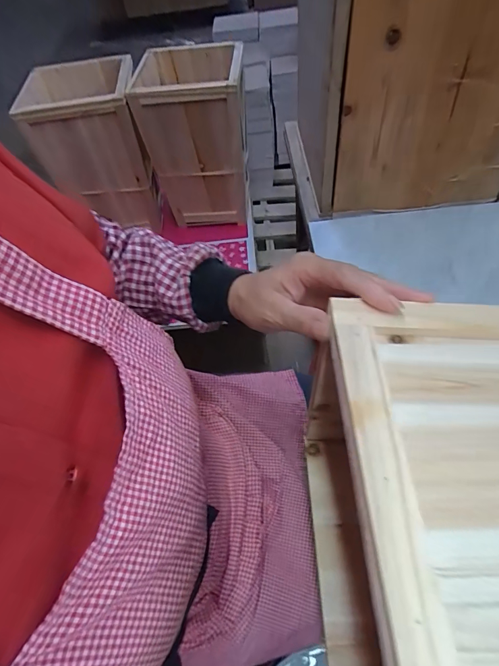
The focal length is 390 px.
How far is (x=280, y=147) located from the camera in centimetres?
181.1

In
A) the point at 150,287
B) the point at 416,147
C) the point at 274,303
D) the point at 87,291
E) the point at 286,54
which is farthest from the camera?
the point at 286,54

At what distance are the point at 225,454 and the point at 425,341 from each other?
31.7 centimetres

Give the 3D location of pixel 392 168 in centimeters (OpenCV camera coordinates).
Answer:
(24.3, -27.8, 65.9)

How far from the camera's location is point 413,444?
0.729 ft

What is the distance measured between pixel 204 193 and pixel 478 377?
3.172ft

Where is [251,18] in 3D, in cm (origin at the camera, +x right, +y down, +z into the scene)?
(1.1, -138.5, 172.6)

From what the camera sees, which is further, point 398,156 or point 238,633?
point 398,156

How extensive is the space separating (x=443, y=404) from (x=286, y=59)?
187.6 centimetres

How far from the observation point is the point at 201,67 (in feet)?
3.326

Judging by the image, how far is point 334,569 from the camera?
37.0cm

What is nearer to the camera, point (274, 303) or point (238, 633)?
point (274, 303)

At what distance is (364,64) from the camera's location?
0.774 metres

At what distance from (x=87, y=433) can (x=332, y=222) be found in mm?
599

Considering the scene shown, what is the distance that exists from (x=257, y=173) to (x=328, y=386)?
164.3cm

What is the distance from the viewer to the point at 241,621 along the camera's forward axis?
43.4 cm

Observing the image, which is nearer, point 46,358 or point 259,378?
point 46,358

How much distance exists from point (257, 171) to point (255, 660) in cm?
172.6

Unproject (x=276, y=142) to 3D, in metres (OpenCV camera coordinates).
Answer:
(0.130, -0.900, 1.851)

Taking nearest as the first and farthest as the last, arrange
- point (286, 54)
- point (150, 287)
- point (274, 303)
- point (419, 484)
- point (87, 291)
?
point (419, 484) < point (87, 291) < point (274, 303) < point (150, 287) < point (286, 54)

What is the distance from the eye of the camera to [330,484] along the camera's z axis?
1.363ft

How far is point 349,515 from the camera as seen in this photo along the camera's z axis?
0.395 m

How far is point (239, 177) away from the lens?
1.043m
